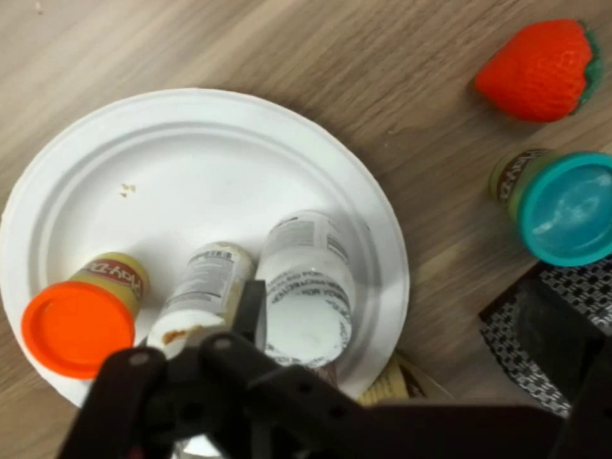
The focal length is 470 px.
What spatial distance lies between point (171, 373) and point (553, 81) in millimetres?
183

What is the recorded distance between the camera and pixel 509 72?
20.2 centimetres

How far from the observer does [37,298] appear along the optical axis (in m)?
0.212

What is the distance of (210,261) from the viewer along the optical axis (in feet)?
0.778

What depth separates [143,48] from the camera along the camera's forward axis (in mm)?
227

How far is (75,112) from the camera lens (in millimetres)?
238

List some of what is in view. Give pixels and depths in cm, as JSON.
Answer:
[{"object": "plate", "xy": [200, 173], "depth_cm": 24.8}, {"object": "teal-lidded tub", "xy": [571, 207], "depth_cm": 20.5}]

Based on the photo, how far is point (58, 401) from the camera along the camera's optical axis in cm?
30.4

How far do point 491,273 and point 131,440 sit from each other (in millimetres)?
235

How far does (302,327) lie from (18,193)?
0.159m

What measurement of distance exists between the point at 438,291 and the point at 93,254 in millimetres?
199

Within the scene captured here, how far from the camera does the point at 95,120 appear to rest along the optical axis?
0.221 m

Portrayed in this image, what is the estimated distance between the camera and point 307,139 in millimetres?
226

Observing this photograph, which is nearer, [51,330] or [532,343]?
[532,343]

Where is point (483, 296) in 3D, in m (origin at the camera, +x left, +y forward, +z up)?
(-0.106, 0.278, -0.040)

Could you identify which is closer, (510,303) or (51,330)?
(51,330)

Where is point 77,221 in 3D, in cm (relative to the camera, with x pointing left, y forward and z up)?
(12.3, 25.2, 0.4)

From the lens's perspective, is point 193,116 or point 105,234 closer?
point 193,116
